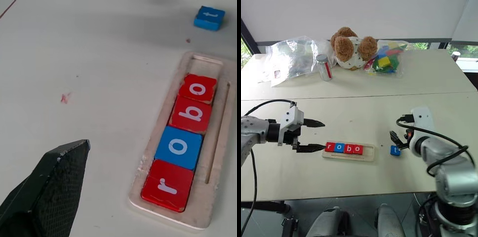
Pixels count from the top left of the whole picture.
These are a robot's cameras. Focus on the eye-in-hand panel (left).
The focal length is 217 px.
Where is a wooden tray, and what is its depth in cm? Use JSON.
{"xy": [218, 141], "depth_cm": 17.7}
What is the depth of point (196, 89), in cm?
19.8
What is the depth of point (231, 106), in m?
0.20
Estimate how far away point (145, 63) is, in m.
0.23
